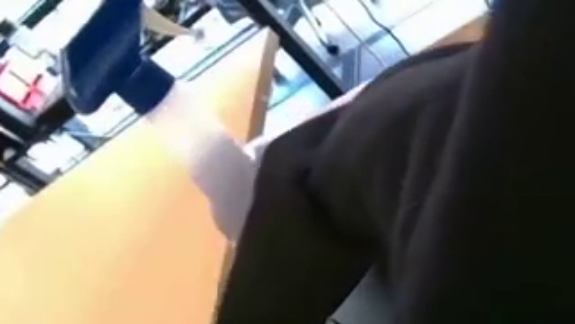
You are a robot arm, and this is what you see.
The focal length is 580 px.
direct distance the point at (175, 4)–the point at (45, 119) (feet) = 2
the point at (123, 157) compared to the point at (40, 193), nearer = point at (123, 157)
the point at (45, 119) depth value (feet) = 7
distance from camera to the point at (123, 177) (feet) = 3
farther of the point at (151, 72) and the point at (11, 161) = point at (11, 161)
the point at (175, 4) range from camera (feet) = 6
